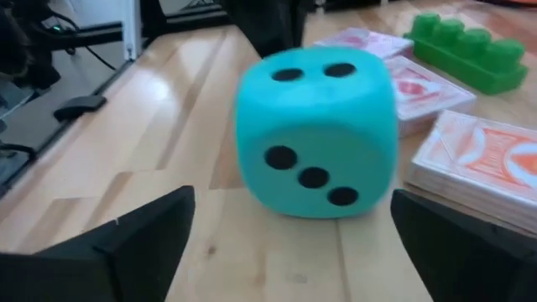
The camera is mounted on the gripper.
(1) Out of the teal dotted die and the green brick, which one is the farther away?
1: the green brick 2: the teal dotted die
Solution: 1
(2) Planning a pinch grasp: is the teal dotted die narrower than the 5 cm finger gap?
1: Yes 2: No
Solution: 2
